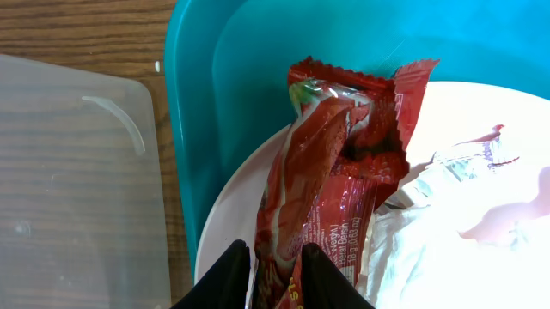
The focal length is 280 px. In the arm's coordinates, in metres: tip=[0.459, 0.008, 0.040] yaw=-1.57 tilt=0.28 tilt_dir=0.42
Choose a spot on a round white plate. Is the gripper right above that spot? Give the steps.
Round white plate: at (465, 106)
Where the gripper would land: (273, 254)
Offset right in the image ≈ 0.064 m
Offset up in the image ≈ 0.050 m
Image right, in the arm's axes = (cos(yaw), sin(yaw)) = (cos(-1.57), sin(-1.57)) = (0.001, -1.000)
Image up, in the arm's axes = (-sin(yaw), cos(yaw)) = (1.000, 0.001)
Move = offset right × image right + offset up × image up = 0.064 × (0.001, -1.000) + 0.050 × (1.000, 0.001) = (0.050, -0.064) m
Target = tip + move = (0.459, 0.008) + (0.050, -0.064) = (0.509, -0.056) m
Distance to move = √(0.050² + (-0.064)²) = 0.081 m
Lined up (within 0.02 m)? 0.081 ≥ 0.02, so no
